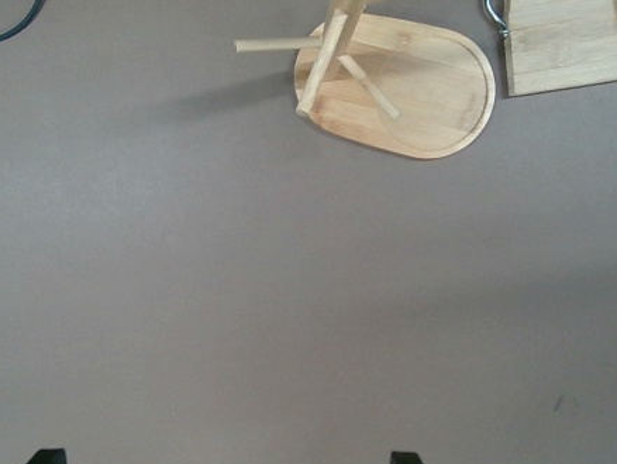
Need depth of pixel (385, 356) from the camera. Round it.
0.65 m
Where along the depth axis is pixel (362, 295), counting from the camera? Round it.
0.64 m
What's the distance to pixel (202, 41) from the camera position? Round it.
0.62 m
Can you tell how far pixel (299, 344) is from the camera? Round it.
0.64 m
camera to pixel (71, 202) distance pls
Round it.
0.62 m
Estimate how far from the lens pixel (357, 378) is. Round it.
0.65 m
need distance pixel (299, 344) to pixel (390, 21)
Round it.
0.37 m
